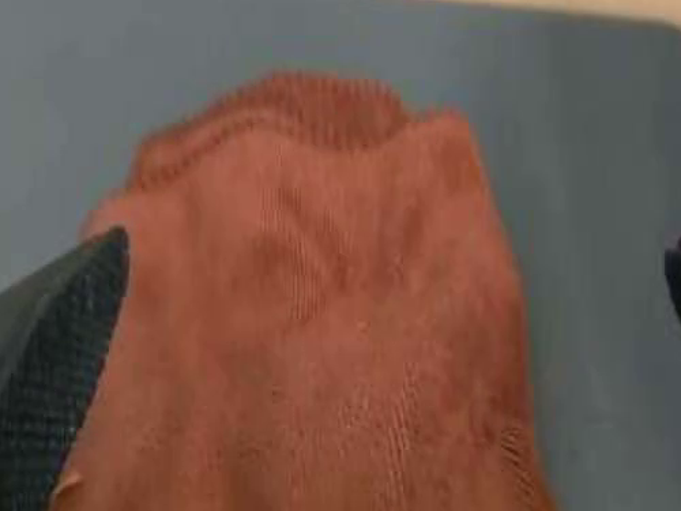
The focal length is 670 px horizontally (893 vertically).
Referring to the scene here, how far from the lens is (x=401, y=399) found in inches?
6.03

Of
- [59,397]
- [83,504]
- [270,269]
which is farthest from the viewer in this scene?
[270,269]

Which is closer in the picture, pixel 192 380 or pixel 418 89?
pixel 192 380

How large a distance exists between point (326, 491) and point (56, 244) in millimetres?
130

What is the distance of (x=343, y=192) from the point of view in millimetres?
210

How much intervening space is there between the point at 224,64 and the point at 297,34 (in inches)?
1.68

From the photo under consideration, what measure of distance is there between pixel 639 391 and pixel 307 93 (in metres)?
0.13

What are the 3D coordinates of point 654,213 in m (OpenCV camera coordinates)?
(0.120, -0.012, 0.253)

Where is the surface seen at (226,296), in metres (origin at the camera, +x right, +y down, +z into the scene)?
(-0.033, 0.009, 0.194)

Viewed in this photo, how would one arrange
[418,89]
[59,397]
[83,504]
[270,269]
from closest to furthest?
1. [59,397]
2. [83,504]
3. [270,269]
4. [418,89]

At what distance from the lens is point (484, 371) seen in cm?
16.5

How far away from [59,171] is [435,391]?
16.8 cm

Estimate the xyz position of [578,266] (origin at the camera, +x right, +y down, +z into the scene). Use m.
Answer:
(0.082, 0.003, 0.230)

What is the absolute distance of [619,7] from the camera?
370 millimetres

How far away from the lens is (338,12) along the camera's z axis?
34.6cm

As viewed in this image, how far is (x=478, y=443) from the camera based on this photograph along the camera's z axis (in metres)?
0.15

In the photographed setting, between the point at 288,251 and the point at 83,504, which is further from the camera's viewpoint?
the point at 288,251

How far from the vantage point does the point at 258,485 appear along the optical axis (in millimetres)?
153

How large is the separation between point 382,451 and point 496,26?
247 millimetres

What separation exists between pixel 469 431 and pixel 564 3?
27.5 centimetres

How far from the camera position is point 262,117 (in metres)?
0.23

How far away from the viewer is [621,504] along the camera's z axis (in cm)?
17.3

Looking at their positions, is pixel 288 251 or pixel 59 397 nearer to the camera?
pixel 59 397
